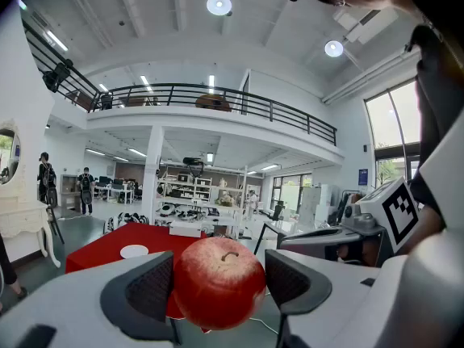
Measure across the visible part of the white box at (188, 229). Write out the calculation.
Actual size ≈ 24.3 cm
Opposite edges: (169, 228), (200, 230)
Apparent size = √((200 - 169)² + (230 - 228)²) = 31 px
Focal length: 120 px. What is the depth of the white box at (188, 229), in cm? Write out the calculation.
Depth = focal length · actual size / apparent size = 120 · 24.3 / 31 = 94.1 cm
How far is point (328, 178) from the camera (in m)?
3.39
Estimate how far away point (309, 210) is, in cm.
380.5
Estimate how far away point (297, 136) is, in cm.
260.5
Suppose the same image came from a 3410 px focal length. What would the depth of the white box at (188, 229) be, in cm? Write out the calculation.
Depth = focal length · actual size / apparent size = 3410 · 24.3 / 31 = 2673.0 cm
